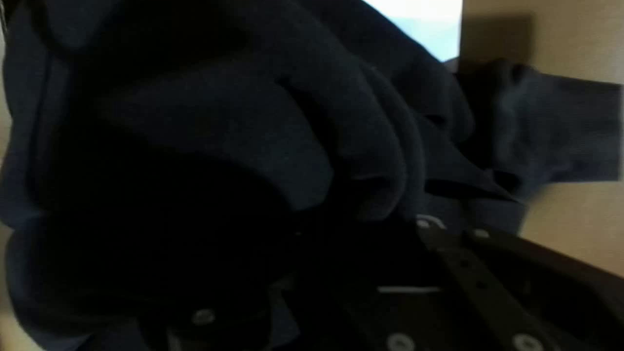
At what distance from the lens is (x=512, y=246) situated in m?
0.114

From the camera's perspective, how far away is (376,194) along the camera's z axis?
129 millimetres

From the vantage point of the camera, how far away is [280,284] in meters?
0.097

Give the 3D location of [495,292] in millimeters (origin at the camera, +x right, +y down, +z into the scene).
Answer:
(44, 28, 86)

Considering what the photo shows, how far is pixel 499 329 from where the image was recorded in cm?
7.3

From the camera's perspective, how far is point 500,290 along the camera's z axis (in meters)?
0.087

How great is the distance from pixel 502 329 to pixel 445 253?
0.032 meters

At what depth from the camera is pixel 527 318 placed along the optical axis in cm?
7.5

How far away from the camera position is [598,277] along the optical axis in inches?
3.89

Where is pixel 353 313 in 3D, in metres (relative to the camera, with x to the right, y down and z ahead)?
(0.010, 0.033, 0.087)

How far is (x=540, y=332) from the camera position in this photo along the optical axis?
0.234ft

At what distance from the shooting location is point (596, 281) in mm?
97

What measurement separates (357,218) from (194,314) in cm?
6.4

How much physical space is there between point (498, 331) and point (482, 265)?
0.027 m

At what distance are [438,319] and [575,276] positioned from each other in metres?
0.044

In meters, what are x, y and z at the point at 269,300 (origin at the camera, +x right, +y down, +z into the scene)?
(-0.012, 0.032, 0.094)

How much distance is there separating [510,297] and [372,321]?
0.035m
